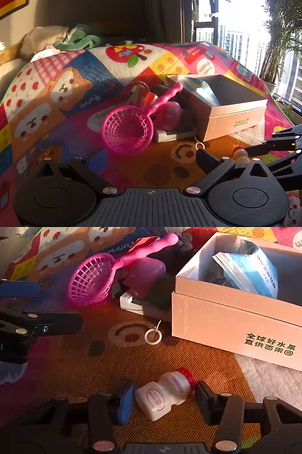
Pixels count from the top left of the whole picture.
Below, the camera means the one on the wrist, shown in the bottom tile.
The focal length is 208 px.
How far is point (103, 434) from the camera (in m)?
0.06
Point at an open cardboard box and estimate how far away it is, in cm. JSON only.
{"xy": [268, 331], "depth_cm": 16.5}
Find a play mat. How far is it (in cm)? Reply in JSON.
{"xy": [78, 365], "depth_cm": 19.1}
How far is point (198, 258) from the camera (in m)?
0.23
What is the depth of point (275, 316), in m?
0.16
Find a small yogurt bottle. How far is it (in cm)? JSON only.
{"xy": [166, 395], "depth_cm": 14.1}
